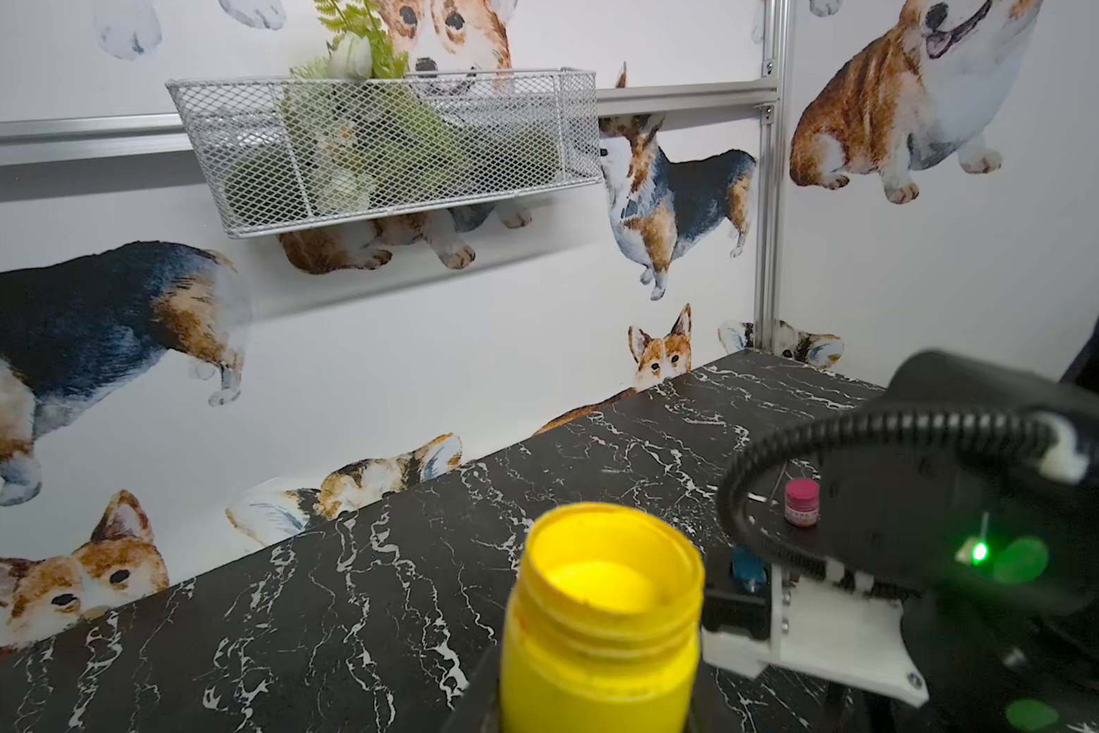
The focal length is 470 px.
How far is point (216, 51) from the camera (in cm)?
45.8
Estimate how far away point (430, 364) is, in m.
0.649
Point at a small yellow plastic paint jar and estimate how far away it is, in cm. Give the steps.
Location: (600, 654)
Endpoints: (503, 645), (696, 669)
Span in the image = √((696 − 503)² + (669 − 645)²) = 194 px
True span ≈ 3.0 cm
Depth = focal length × true span ÷ span in the image = 470 × 3.0 ÷ 194 = 7.3 cm
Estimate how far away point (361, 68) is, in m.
0.395
